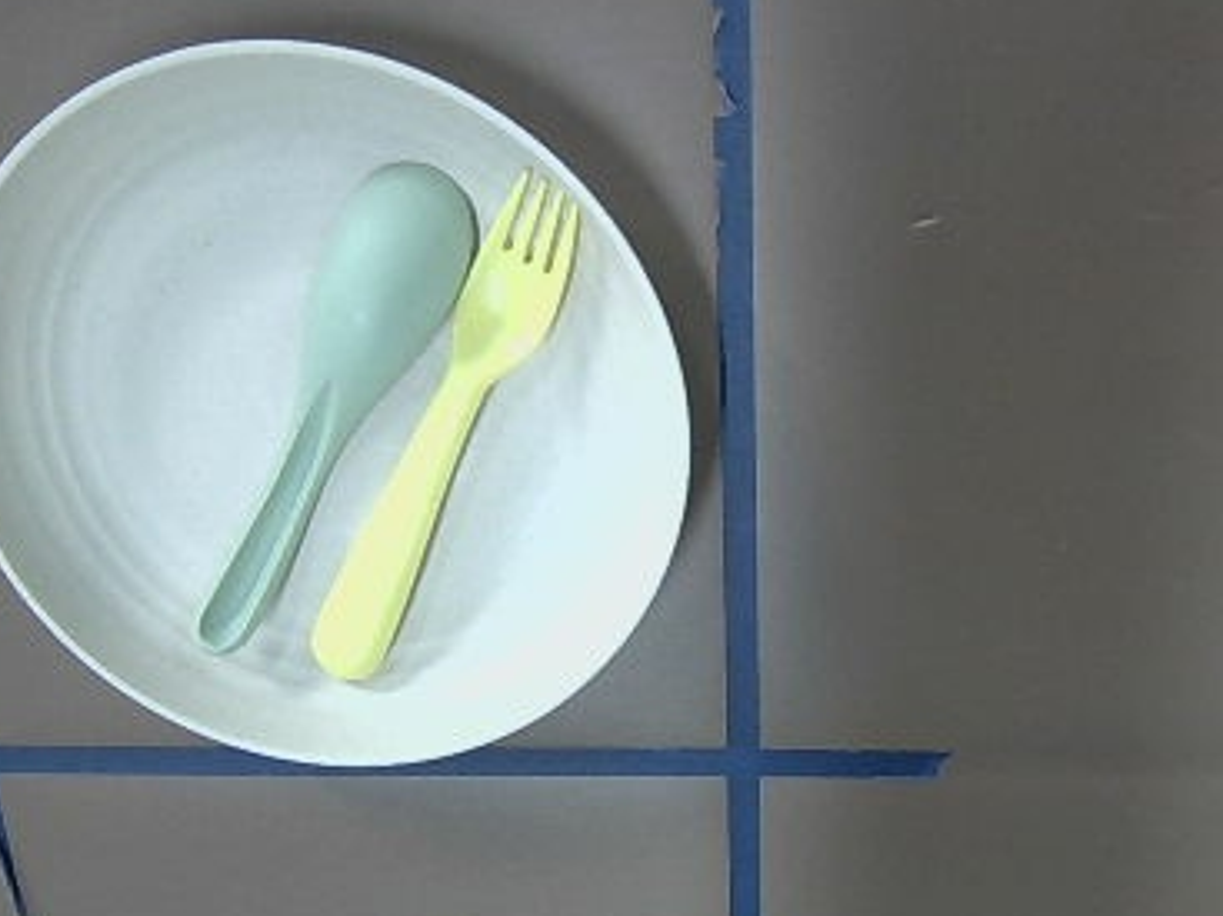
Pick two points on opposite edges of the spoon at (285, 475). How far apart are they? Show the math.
Real size ≈ 14.9 cm
Edges: (203, 641), (439, 171)
Size in the image = √((439 - 203)² + (641 - 171)²) = 526 px
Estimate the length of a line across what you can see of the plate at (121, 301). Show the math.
Real size ≈ 19.6 cm
Edges: (314, 44), (314, 761)
Size in the image = 761 - 44 = 717 px
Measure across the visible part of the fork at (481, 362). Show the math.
Real size ≈ 15.3 cm
Edges: (344, 676), (558, 189)
Size in the image = √((558 - 344)² + (676 - 189)²) = 532 px
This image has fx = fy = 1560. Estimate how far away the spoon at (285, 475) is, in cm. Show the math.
Depth = focal length · real size / size in the image = 1560 · 14.9 / 526 = 44.2 cm
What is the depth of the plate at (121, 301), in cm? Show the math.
Depth = focal length · real size / size in the image = 1560 · 19.6 / 717 = 42.6 cm
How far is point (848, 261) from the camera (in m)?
0.418
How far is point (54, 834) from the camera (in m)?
0.492
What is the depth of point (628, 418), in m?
0.425
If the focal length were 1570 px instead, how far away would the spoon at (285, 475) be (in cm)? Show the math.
Depth = focal length · real size / size in the image = 1570 · 14.9 / 526 = 44.5 cm
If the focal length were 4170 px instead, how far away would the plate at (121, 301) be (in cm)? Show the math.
Depth = focal length · real size / size in the image = 4170 · 19.6 / 717 = 114.0 cm
